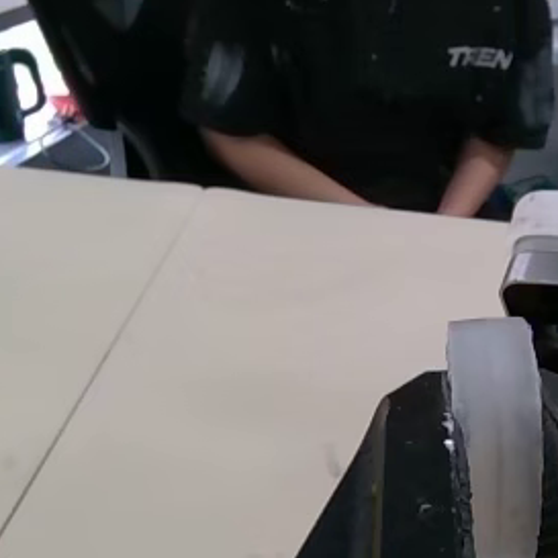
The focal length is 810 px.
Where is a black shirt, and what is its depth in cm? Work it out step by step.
Position in the image: (352, 52)
Opposite edges: (200, 10), (550, 70)
Apparent size = √((550 - 200)² + (70 - 10)²) = 355 px
Physical size ≈ 44.8 cm
Distance = focal length × physical size / apparent size = 810 × 44.8 / 355 = 102.2 cm
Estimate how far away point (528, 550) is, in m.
0.083
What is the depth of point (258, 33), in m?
0.972
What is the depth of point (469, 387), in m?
0.087
